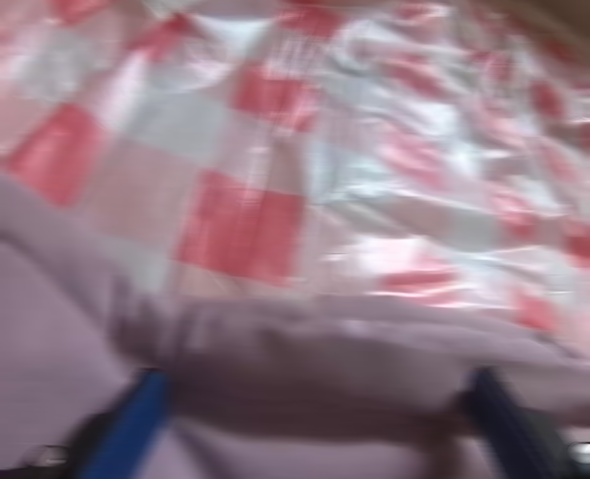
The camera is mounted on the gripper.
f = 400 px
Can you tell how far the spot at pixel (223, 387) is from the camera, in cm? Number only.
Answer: 11.6
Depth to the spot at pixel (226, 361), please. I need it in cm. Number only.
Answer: 11.6
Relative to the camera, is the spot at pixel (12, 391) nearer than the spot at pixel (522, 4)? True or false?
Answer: true
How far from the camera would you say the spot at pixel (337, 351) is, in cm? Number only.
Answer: 11.5
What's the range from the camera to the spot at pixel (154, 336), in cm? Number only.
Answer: 12.0
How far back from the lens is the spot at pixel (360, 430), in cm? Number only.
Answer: 11.2
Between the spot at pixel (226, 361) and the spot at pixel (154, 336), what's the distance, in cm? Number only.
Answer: 2.5
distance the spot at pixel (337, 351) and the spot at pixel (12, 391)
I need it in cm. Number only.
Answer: 9.8
